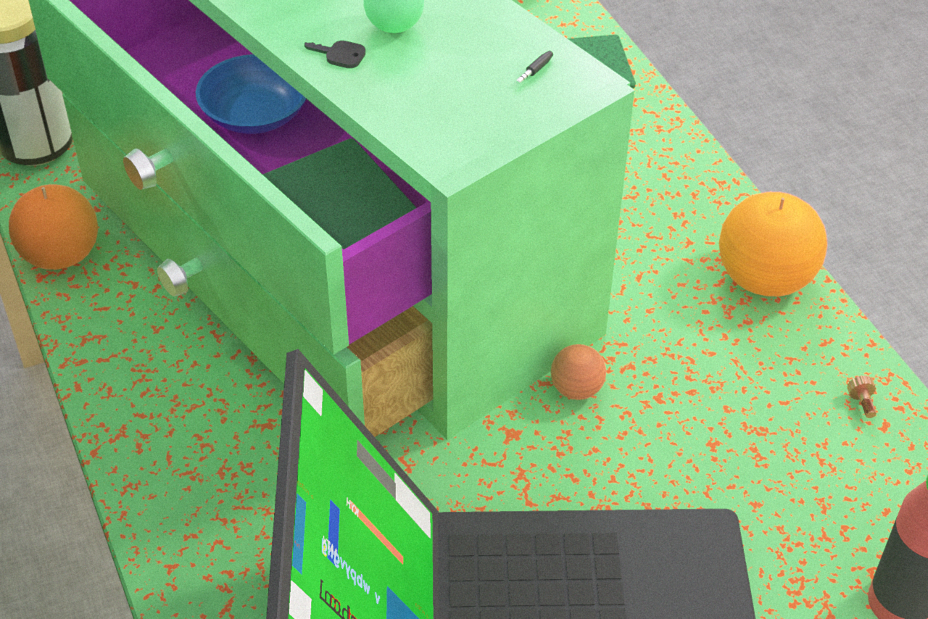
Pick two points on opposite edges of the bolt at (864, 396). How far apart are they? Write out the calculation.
True size: about 3.1 cm
Edges: (857, 377), (873, 417)
Apparent size = sqrt((873 - 857)^2 + (417 - 377)^2) = 43 px
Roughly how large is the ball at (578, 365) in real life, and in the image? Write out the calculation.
True size: about 3.9 cm
Edges: (578, 344), (578, 399)
Apparent size = 399 - 344 = 55 px
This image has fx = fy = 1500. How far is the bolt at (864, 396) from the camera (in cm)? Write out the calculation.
Distance = focal length * true size / apparent size = 1500 * 3.1 / 43 = 108.1 cm
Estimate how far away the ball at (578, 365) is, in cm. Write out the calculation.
Distance = focal length * true size / apparent size = 1500 * 3.9 / 55 = 106.4 cm
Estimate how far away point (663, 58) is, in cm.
274.4
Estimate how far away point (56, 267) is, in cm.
114.9
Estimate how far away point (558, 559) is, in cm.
98.0
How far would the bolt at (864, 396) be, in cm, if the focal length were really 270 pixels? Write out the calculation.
Distance = focal length * true size / apparent size = 270 * 3.1 / 43 = 19.5 cm
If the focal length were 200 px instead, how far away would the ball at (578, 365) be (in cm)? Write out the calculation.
Distance = focal length * true size / apparent size = 200 * 3.9 / 55 = 14.2 cm
